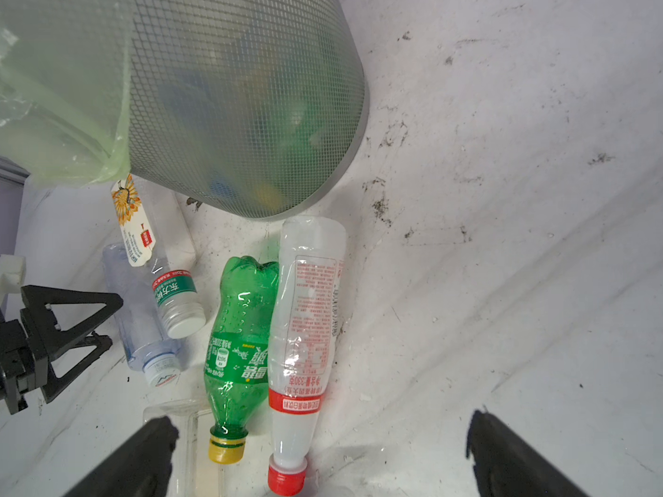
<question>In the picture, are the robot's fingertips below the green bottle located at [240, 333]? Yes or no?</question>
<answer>Yes.</answer>
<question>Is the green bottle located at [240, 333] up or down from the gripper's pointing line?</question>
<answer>Move down.</answer>
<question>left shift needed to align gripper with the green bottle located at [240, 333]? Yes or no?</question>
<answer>Yes</answer>
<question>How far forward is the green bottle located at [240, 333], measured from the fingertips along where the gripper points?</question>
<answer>14.8 centimeters more.</answer>
